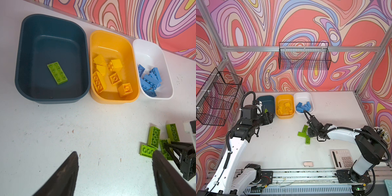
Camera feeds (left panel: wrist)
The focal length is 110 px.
how far is the flat lime brick seen at [57, 72] in front of gripper along the direction its pointing
[a] 15.9 centimetres [b] 75.5 centimetres [c] 26.7 centimetres [d] 44.9 centimetres
[c] 26.7 centimetres
Is the flat lime brick seen at [57, 72] further left than the gripper is?
[a] No [b] Yes
[b] Yes
